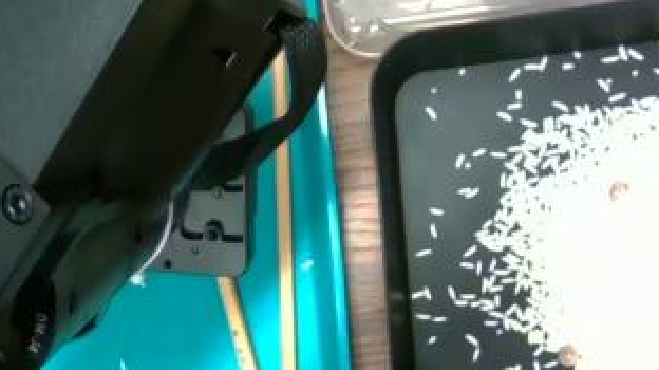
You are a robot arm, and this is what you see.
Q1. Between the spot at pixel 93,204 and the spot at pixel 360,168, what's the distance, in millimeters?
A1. approx. 221 mm

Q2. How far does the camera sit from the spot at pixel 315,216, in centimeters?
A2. approx. 33.6 cm

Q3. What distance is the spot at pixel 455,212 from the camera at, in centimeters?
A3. approx. 33.3 cm

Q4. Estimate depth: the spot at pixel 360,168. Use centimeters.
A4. approx. 34.1 cm

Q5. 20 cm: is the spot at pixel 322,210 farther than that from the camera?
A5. yes

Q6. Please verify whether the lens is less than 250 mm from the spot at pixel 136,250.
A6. yes

